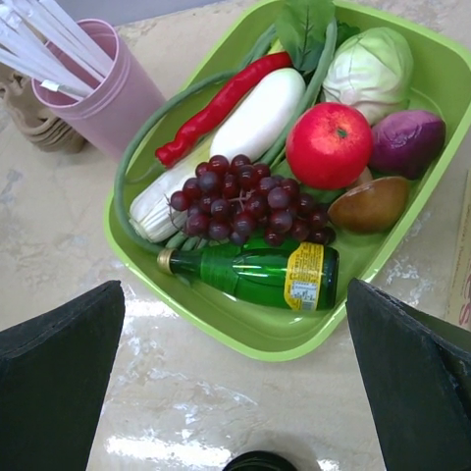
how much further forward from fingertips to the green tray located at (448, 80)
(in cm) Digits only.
28.0
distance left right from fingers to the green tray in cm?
right by 20.9
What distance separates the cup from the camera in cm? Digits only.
39.4
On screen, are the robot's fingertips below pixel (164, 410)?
no
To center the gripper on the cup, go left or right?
left
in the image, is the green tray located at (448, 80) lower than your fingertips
no
